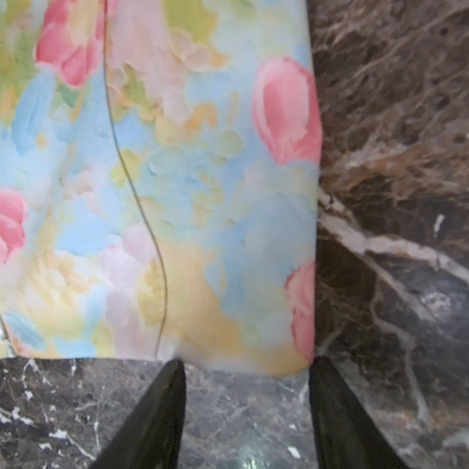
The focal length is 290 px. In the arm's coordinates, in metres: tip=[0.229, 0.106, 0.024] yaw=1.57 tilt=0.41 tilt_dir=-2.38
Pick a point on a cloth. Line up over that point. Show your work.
Cloth: pixel (81, 134)
Spot straight below the gripper: (254, 359)
Offset right in the image ≈ -0.062 m
Offset up in the image ≈ 0.073 m
Image right, in the arm's axes = (cos(yaw), sin(yaw)) = (cos(1.57), sin(1.57)) = (0.001, 1.000)
Image up, in the arm's axes = (-sin(yaw), cos(yaw)) = (-1.000, 0.001)
Move = offset right × image right + offset up × image up = -0.062 × (0.001, 1.000) + 0.073 × (-1.000, 0.001) = (-0.073, -0.062) m
New position = tip + move = (0.229, 0.106) + (-0.073, -0.062) = (0.156, 0.044) m
Distance to move = √((-0.073)² + (-0.062)²) = 0.096 m
Lined up to begin with (within 0.02 m)? 0.096 ≥ 0.02, so no
